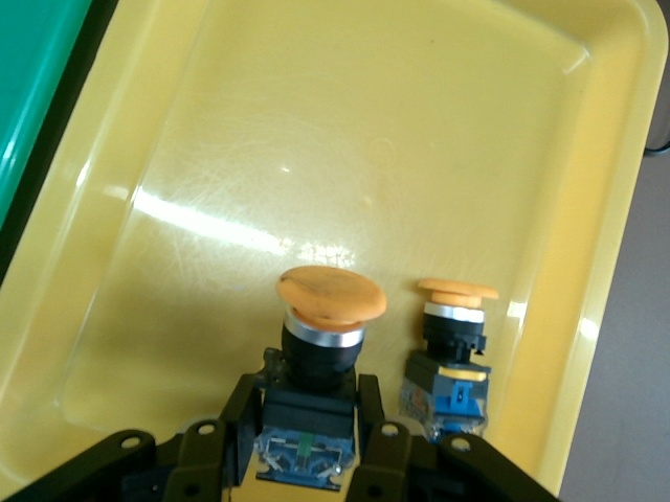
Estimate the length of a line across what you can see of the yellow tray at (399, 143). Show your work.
Real span ≈ 27.9 cm
Edge pixels: (20, 247), (618, 247)
Span in pixels = 618 − 20 = 598 px
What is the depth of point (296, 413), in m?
0.14
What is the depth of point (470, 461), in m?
0.10
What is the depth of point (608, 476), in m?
0.24
